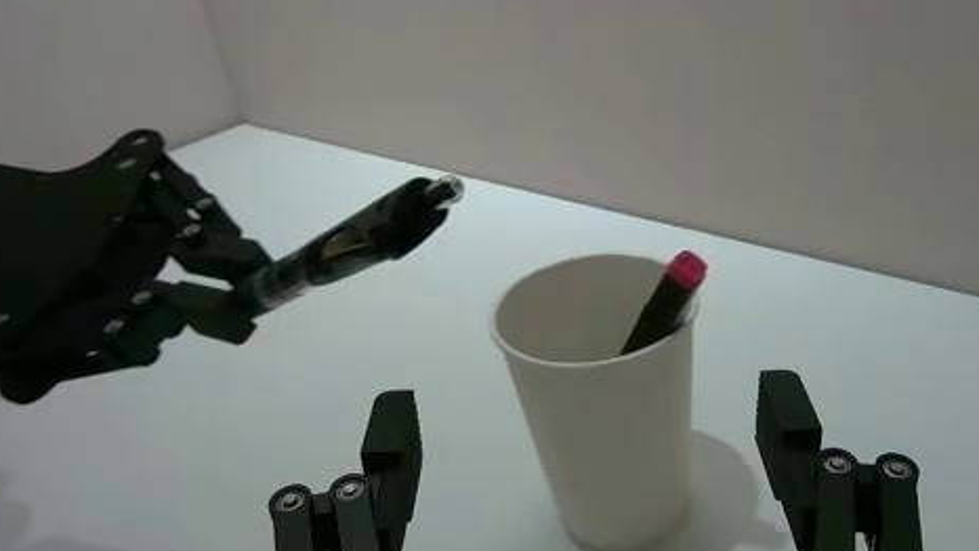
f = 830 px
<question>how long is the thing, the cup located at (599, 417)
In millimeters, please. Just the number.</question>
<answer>131</answer>
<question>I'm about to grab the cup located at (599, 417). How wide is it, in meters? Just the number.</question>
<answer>0.072</answer>
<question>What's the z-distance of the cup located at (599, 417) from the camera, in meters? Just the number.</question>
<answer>0.322</answer>
